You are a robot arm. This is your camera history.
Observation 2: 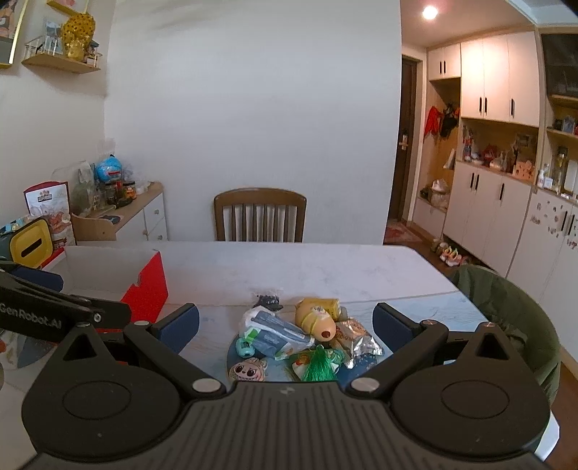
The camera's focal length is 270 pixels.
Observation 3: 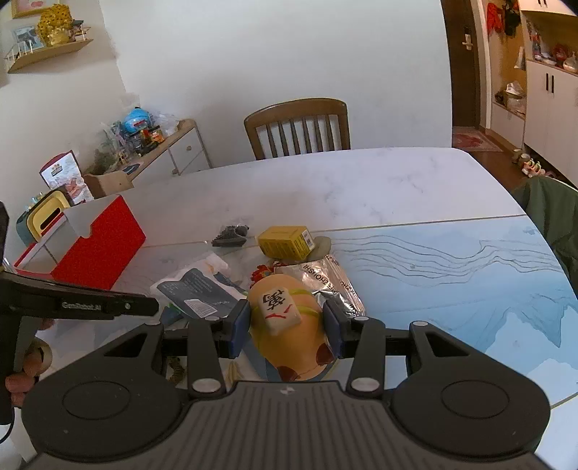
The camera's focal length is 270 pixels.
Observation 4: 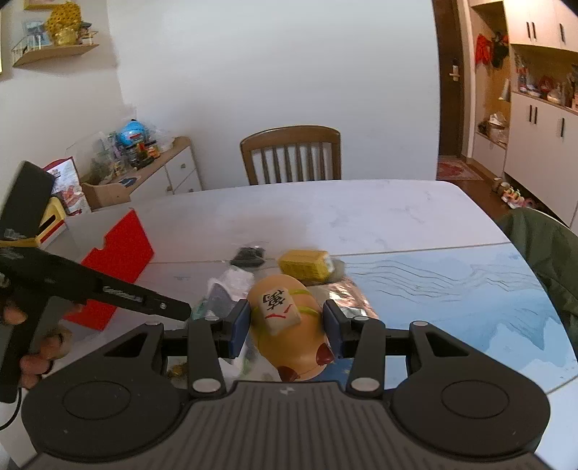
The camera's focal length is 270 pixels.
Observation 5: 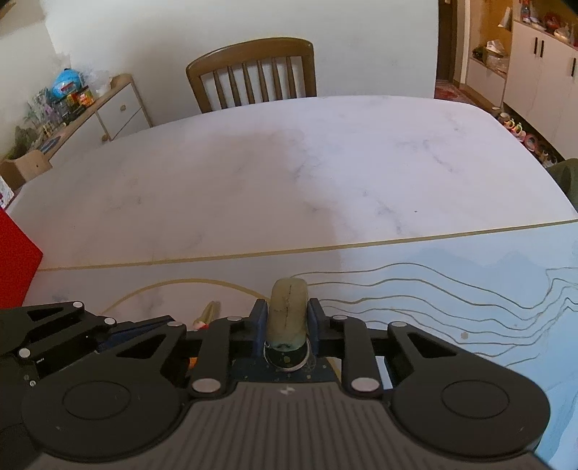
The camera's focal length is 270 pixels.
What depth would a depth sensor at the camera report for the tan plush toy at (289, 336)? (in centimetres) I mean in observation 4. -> 12.2
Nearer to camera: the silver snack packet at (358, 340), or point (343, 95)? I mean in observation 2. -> silver snack packet at (358, 340)
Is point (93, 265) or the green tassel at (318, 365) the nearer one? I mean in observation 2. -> green tassel at (318, 365)
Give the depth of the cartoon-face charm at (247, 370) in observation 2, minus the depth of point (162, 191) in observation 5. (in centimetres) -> 5.4
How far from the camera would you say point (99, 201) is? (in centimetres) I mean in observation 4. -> 80.1
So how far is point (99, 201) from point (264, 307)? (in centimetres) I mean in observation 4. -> 95.1
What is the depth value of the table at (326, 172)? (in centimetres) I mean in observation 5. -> 26.6
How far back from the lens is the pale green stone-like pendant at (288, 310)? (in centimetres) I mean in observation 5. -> 13.6
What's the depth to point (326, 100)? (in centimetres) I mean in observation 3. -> 99.4
